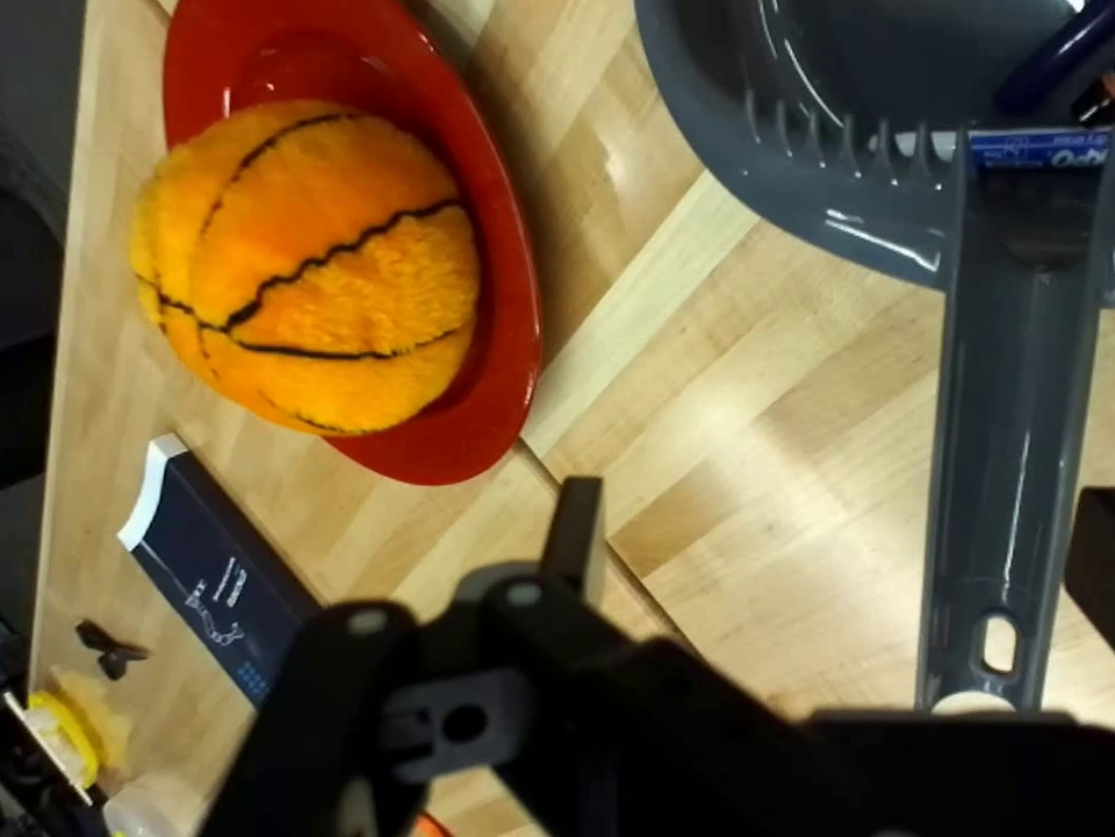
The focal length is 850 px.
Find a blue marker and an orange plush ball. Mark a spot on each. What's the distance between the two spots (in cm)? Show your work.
Blue marker: pixel (1031, 150), depth ≈ 17.5 cm
Orange plush ball: pixel (324, 291), depth ≈ 31.1 cm
Gap across the image ≈ 20.2 cm
Depth gap = 31.1 − 17.5 = 13.6 cm
Total distance = √(gap across the image² + depth gap²) = √(20.2² + 13.6²) = 24.4 cm
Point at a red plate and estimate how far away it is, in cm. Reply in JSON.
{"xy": [508, 336], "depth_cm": 37.1}
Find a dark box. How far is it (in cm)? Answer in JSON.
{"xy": [218, 569], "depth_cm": 67.1}
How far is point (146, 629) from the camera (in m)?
0.955
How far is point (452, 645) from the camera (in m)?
0.110
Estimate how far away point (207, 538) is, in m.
0.660
